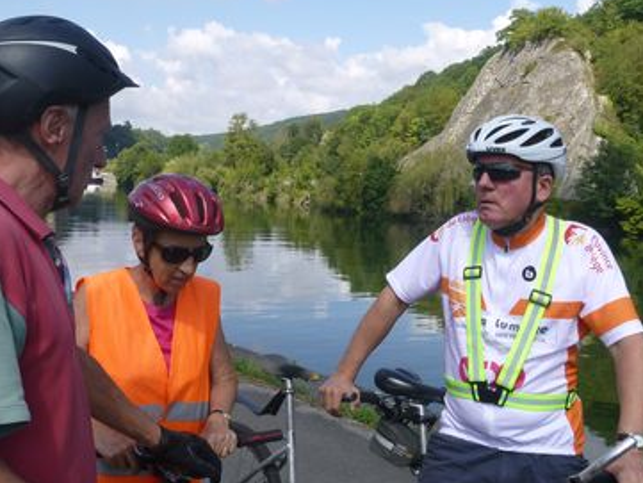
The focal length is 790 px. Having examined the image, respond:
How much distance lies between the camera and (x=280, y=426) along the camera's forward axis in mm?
6882

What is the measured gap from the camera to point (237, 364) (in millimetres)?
9459

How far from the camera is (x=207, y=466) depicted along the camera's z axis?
2.62 meters

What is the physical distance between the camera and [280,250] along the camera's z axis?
39164mm

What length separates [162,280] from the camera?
3.22 meters

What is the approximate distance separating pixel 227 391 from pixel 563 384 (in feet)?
4.64

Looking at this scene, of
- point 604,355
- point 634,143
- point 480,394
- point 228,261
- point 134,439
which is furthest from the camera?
point 634,143

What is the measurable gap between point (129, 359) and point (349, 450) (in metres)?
3.74

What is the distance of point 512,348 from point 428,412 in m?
0.75

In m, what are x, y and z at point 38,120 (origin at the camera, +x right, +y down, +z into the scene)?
(-0.61, -0.26, 1.66)

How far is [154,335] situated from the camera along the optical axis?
3222mm

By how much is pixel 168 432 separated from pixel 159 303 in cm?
79

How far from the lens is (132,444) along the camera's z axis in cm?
292

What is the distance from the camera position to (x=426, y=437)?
3.63 metres

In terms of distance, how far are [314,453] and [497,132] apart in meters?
3.93

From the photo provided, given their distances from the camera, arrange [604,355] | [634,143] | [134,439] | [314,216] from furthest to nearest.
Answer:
[314,216] → [634,143] → [604,355] → [134,439]

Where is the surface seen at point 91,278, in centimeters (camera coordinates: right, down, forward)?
(-96, 16, 325)

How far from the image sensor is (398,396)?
11.8 feet

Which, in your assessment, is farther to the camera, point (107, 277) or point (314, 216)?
point (314, 216)

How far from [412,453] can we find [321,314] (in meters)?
17.0

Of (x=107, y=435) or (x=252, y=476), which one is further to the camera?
(x=252, y=476)

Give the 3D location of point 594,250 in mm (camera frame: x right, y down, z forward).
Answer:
(1014, 36, 3062)
